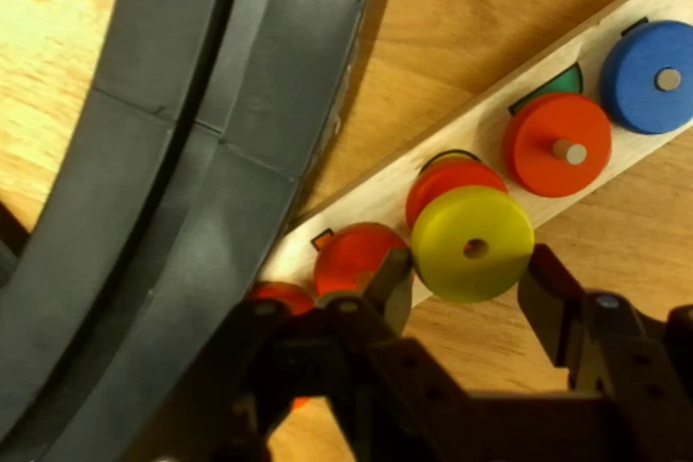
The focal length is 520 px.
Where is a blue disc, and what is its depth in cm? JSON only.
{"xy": [664, 45], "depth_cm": 17.1}
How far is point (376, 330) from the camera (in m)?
0.114
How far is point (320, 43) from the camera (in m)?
0.143
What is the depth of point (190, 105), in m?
0.151
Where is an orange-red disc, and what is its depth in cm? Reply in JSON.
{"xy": [563, 117], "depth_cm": 17.1}
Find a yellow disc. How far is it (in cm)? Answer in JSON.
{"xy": [471, 245], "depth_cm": 15.9}
